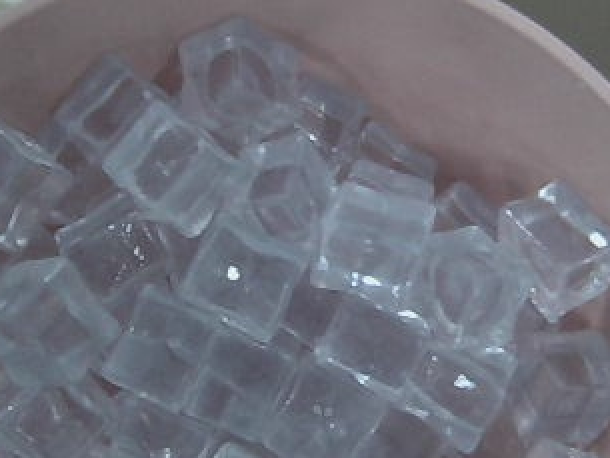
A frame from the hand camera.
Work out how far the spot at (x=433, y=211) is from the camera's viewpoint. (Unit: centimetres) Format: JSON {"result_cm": 21.7}
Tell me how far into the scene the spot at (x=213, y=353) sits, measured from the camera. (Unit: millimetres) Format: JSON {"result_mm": 217}
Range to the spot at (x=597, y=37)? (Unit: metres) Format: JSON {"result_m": 0.294}
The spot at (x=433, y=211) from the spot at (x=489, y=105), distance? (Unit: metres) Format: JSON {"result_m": 0.030}
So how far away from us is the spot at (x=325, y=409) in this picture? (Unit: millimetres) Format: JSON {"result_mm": 218}
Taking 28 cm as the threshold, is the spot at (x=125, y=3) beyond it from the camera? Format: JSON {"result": false}
